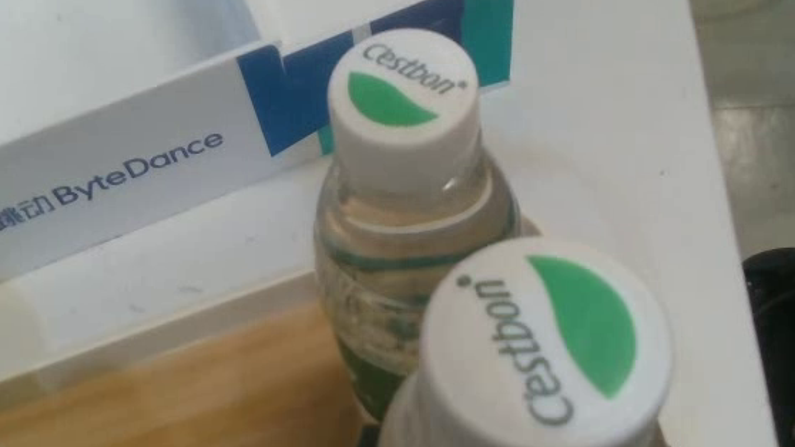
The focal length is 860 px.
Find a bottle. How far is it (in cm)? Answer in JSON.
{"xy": [416, 194], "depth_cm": 18.7}
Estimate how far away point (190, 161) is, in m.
0.383
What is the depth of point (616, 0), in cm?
43.9
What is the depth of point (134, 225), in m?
0.403
